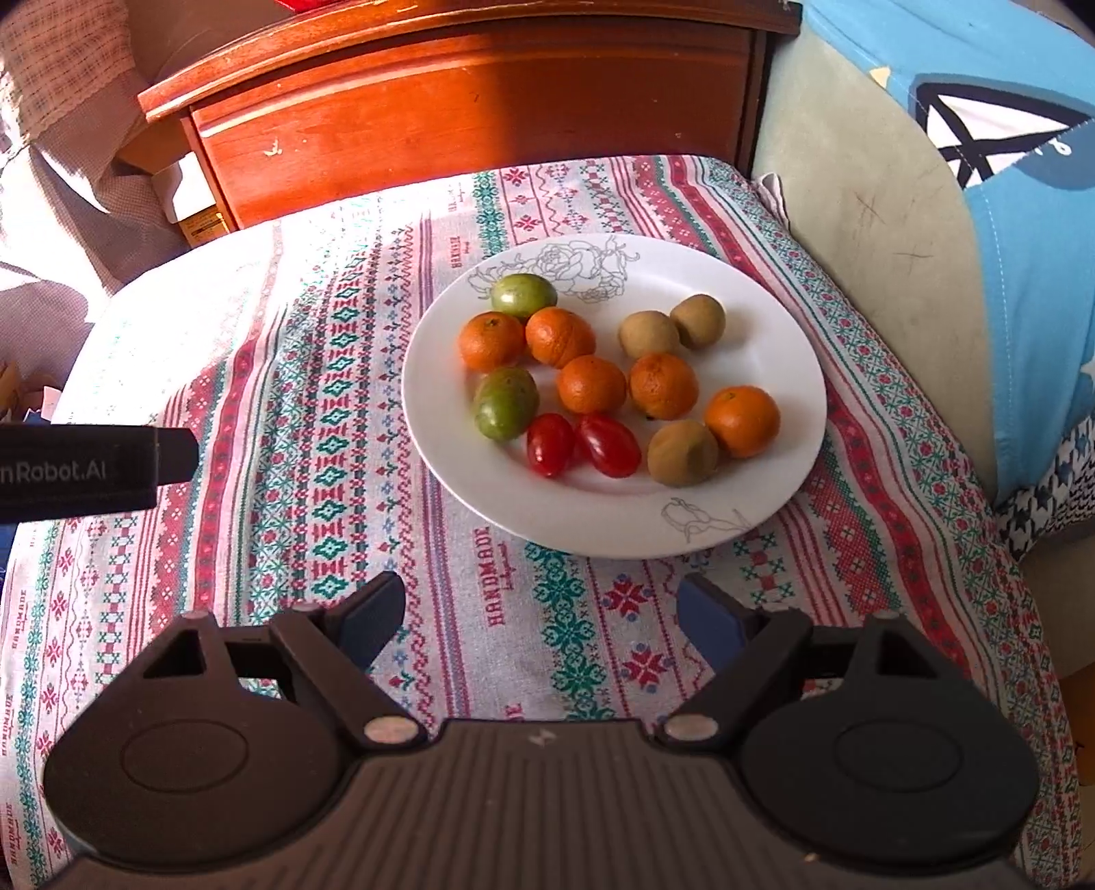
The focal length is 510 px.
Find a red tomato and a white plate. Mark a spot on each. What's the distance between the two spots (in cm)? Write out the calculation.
Red tomato: at (614, 449), depth ≈ 20.2 cm
White plate: at (580, 511), depth ≈ 19.8 cm
Gap across the image ≈ 2.8 cm
Depth gap = 20.2 - 19.8 = 0.4 cm
Straight-line distance = sqrt(gap across the image^2 + depth gap^2) = sqrt(2.8^2 + 0.4^2) = 2.8 cm
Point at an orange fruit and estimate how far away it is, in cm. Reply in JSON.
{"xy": [743, 415], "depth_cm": 19.4}
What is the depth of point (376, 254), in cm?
30.8
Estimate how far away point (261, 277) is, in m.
0.32
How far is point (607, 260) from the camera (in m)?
0.28
